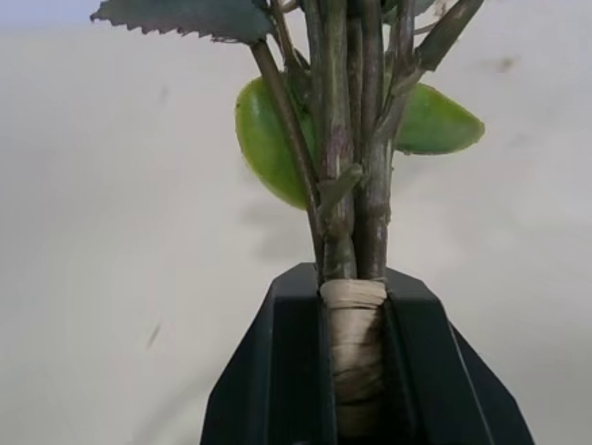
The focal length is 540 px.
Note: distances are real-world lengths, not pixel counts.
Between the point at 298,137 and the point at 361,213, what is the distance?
0.02m

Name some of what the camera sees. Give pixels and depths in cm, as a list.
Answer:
- rose bouquet [349, 125]: 9.1 cm

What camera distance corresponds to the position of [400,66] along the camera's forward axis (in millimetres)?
95

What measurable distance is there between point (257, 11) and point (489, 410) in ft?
0.25

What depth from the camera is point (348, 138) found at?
0.09 metres

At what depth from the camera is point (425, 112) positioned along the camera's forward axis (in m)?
0.11

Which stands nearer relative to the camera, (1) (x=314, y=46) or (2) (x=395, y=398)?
(2) (x=395, y=398)

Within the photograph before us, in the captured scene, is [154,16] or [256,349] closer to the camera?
[256,349]

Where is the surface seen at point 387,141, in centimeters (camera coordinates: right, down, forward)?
(1.5, -1.4, 9.1)

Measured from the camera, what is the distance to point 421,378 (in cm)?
6.4

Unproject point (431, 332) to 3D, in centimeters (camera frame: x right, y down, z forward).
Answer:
(1.8, 1.5, 7.2)

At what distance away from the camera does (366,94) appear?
0.09m

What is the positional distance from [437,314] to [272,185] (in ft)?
0.15

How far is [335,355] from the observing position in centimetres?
7.6

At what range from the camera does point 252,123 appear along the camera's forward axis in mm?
107

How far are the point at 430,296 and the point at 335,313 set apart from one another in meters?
0.01

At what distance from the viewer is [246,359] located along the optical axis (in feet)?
0.23
